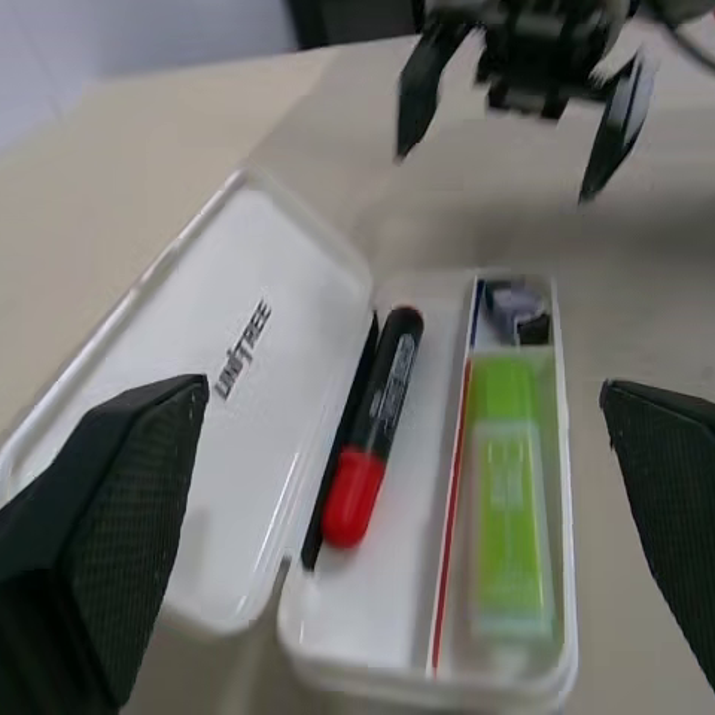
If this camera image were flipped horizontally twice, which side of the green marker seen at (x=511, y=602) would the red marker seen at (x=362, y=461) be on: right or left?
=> Left
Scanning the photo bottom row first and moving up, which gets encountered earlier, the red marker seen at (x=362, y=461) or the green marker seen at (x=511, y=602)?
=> The green marker
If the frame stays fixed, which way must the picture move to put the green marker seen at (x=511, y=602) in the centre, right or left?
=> Left
